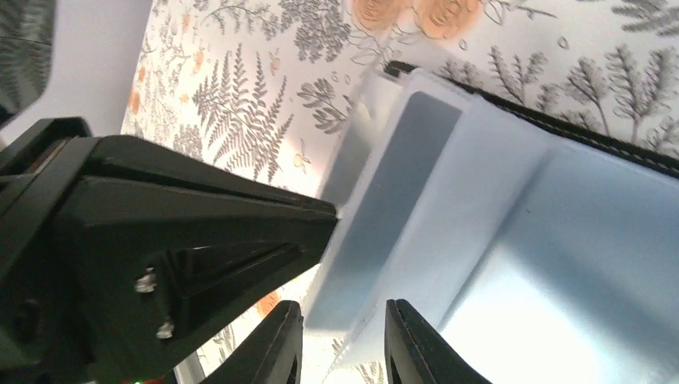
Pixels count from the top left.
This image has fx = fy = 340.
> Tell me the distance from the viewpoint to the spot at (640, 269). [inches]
4.1
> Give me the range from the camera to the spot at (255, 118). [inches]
9.9
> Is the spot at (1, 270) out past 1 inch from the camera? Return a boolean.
true
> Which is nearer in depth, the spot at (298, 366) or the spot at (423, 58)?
spot at (298, 366)
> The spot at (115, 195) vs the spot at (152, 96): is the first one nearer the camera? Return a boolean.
true
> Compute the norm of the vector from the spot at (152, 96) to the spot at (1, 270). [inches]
15.6
